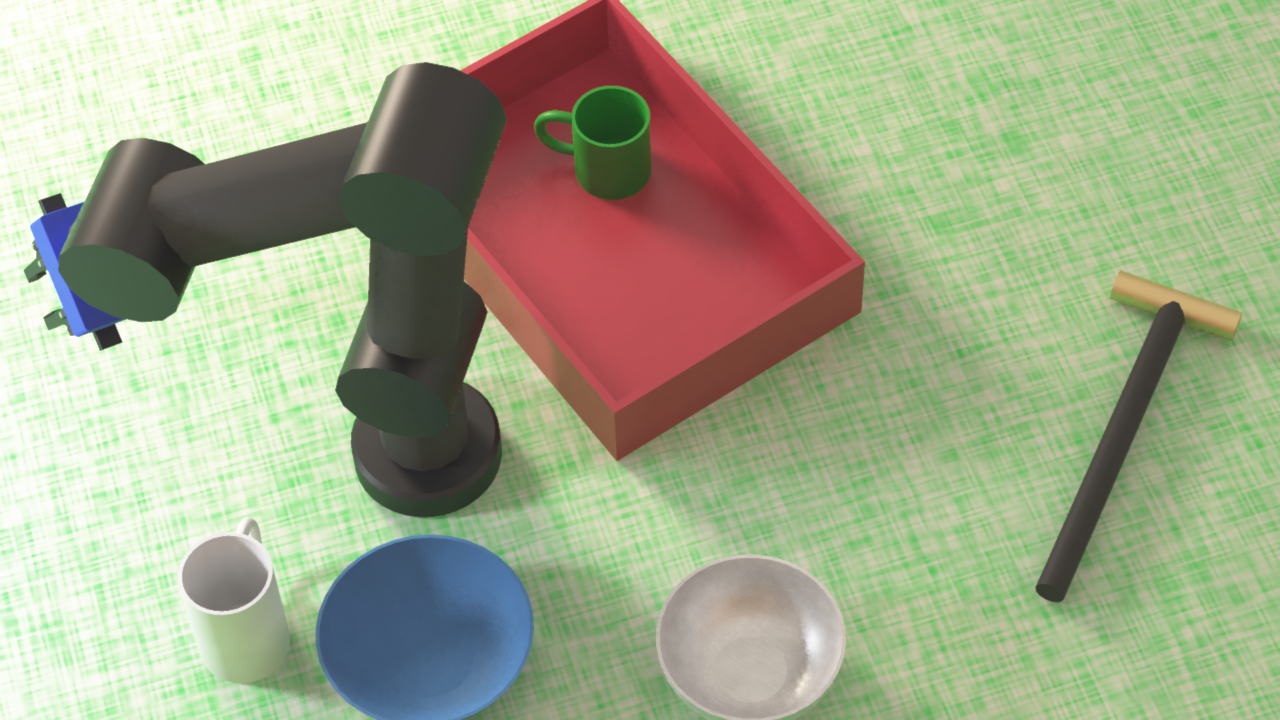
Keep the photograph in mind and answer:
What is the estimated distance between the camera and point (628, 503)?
241.0 cm

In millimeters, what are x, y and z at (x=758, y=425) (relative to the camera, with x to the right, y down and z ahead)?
(100, 56, 2450)

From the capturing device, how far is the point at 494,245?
2559 mm

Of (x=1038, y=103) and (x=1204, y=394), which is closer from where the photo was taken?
(x=1204, y=394)

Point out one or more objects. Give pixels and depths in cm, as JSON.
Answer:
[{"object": "bowl", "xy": [424, 629], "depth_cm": 234.3}, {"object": "hammer", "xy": [1128, 413], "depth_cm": 241.9}]

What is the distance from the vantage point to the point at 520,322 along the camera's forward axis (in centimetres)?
246.5

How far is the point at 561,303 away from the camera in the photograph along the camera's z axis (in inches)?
99.30

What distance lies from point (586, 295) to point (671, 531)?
24.9cm

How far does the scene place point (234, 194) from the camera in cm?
211.2

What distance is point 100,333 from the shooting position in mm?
2303

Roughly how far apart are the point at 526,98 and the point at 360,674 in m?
0.610

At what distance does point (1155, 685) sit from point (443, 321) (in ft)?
2.091

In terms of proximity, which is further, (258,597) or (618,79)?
(618,79)

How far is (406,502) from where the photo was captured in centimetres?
238.5

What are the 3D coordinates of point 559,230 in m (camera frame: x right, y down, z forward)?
(-0.071, -0.115, 2.567)

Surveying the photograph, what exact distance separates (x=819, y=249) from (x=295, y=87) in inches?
20.71

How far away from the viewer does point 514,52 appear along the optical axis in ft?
8.519

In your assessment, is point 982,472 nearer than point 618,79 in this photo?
Yes
